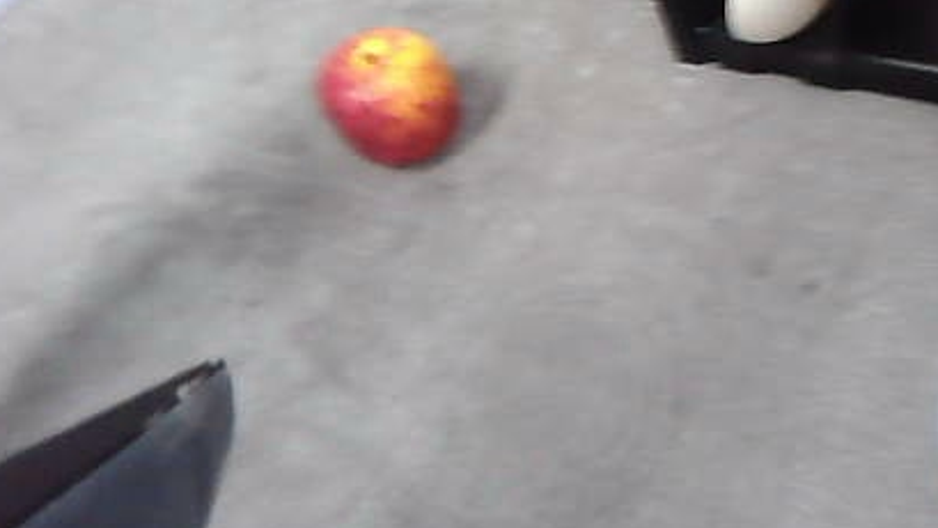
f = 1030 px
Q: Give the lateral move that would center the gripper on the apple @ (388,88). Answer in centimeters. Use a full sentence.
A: Seen from the wrist camera, the apple @ (388,88) is offset from the fingertips by 12 centimeters left.
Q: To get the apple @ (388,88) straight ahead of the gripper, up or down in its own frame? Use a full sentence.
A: For pointing at the apple @ (388,88), the required vertical shift in the gripper frame is down.
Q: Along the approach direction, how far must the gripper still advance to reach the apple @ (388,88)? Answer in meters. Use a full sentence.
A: The along-axis distance from the fingertips to the apple @ (388,88) works out to 0.41 meters.
